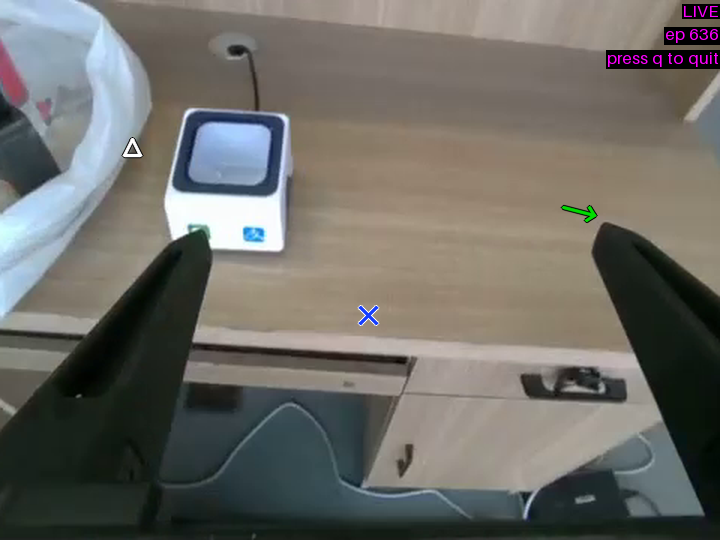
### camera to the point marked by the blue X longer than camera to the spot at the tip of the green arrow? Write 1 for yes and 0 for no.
0

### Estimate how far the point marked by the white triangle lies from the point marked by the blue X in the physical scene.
Straight-line distance, the point marked by the blue X to the point marked by the white triangle: 11.9 in.

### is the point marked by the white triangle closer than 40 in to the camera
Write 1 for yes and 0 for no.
1

